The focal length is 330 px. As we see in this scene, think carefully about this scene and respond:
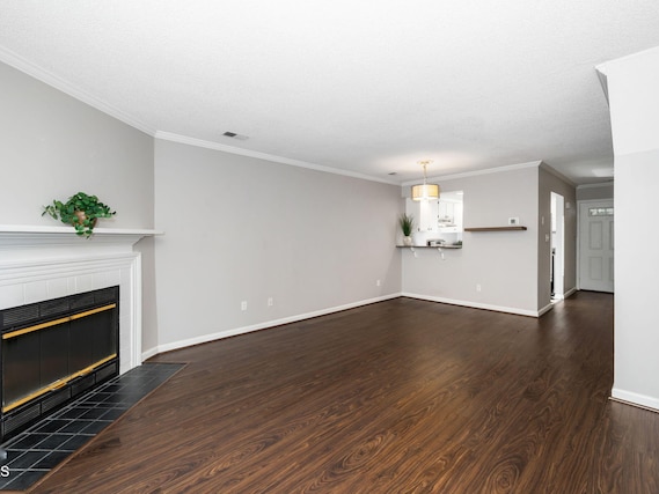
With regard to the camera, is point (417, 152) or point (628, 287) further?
point (417, 152)

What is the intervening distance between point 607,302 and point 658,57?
5813 millimetres

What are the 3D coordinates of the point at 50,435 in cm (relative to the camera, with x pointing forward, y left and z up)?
(221, 182, -124)

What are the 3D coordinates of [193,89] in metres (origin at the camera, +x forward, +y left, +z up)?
(2.71, 1.10, 1.29)

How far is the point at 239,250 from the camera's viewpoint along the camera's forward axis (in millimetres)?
4370

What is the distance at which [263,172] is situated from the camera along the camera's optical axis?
4629mm

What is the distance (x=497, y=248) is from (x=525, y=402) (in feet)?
11.6

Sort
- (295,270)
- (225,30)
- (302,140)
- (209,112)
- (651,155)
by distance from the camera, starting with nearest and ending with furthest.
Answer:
1. (225,30)
2. (651,155)
3. (209,112)
4. (302,140)
5. (295,270)

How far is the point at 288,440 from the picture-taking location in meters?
2.11

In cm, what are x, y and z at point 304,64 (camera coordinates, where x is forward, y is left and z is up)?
(229, 17, 128)

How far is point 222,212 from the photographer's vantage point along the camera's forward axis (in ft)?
13.8

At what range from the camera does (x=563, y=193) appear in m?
6.63

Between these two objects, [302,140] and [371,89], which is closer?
[371,89]

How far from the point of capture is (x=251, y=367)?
10.9ft

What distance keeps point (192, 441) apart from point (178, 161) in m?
2.97

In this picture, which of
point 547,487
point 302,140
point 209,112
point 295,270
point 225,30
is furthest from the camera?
point 295,270

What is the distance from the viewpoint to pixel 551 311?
18.1 feet

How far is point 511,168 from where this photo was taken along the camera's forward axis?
5292 millimetres

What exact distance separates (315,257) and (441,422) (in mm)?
3402

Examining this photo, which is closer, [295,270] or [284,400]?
[284,400]

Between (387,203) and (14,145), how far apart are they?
5519 millimetres

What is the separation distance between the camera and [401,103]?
292 cm

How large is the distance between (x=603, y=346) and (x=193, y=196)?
204 inches
